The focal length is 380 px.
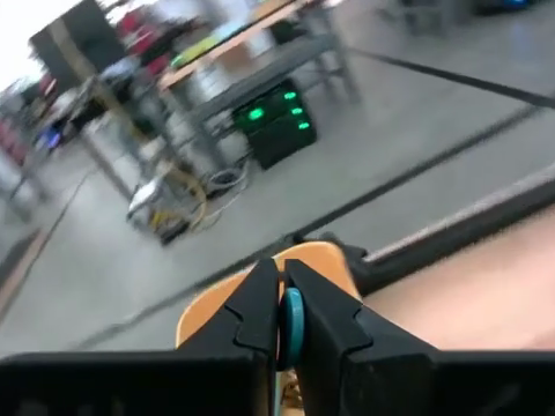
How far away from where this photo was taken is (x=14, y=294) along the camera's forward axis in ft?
9.408

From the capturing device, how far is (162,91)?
2.600 metres

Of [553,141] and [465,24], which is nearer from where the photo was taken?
[553,141]

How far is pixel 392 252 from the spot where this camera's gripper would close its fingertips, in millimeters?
268

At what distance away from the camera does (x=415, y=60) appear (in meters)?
2.945

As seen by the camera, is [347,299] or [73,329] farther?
[73,329]

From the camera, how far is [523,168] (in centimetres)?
156.6

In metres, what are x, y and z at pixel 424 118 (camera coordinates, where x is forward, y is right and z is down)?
(2.219, 0.838, -0.513)

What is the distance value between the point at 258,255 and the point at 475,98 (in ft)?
4.820

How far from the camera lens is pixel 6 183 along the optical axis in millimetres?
4235

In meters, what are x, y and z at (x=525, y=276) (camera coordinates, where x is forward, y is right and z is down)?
(0.298, 0.187, 0.052)

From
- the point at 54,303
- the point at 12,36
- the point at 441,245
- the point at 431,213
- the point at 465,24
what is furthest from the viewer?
the point at 12,36

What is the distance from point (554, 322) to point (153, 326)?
1.820 metres

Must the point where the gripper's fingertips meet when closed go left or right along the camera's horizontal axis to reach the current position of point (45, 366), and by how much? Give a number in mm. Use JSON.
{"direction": "left", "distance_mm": 22}

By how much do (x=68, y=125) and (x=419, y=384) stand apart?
9.724 feet

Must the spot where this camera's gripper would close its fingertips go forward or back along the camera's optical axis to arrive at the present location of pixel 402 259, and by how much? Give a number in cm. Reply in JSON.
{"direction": "forward", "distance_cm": 23.4}

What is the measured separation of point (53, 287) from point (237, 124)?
6.079 feet

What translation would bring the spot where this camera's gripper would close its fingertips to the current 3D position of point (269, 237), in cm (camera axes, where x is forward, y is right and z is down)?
(187.4, -4.5, 13.6)

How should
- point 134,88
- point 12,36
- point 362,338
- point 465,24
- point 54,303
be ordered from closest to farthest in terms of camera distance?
1. point 362,338
2. point 54,303
3. point 134,88
4. point 465,24
5. point 12,36

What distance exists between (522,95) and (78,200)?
4160 mm

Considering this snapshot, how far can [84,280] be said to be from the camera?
2.545 m

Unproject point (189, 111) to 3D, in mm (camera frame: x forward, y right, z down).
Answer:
(2639, -636, -690)

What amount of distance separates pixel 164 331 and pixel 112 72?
1803mm

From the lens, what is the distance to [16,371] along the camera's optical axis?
0.033m

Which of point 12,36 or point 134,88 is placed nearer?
point 134,88

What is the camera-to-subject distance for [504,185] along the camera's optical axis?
1.533 meters

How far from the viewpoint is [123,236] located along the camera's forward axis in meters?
2.850
